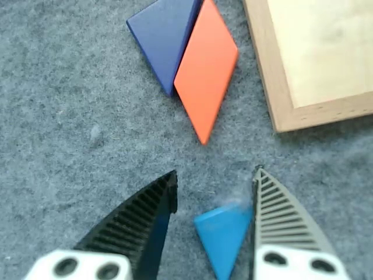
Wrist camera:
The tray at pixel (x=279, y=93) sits 120 millimeters from the camera.
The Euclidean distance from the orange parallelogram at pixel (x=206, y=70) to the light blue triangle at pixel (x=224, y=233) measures 76 millimeters.
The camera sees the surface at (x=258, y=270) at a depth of 72 millimeters.
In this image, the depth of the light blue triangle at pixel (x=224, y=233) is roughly 121 millimeters.
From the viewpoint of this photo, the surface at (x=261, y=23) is 124 millimeters away.
